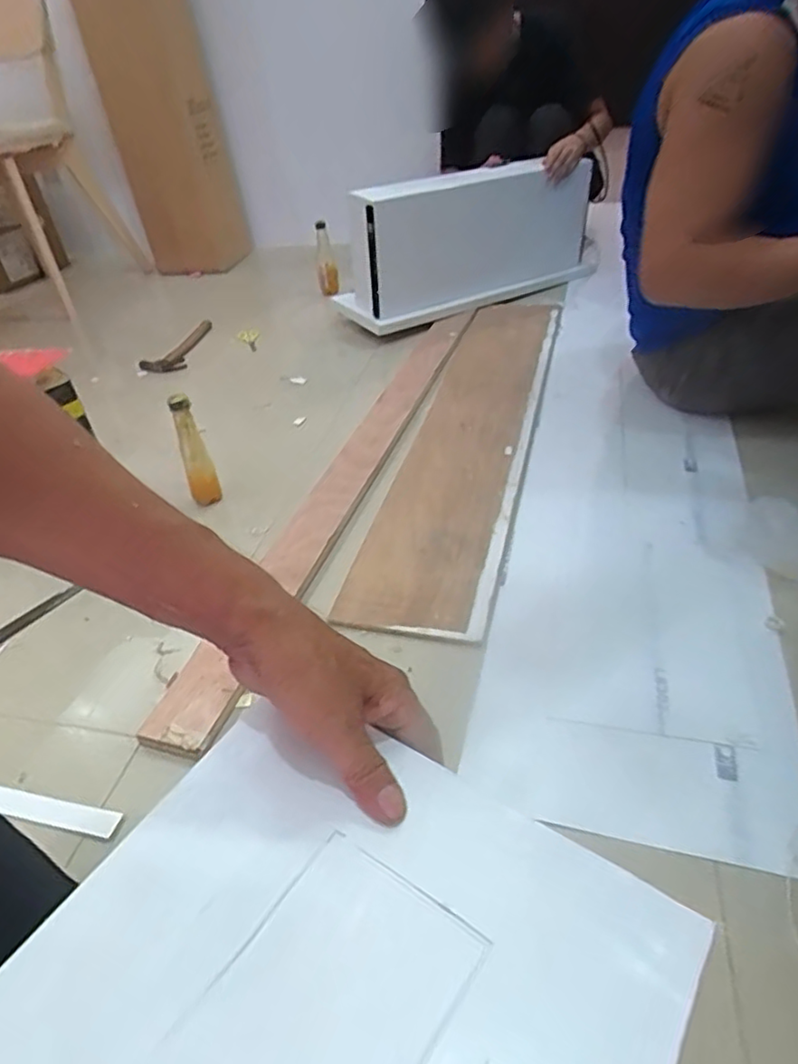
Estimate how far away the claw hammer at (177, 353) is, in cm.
160.5
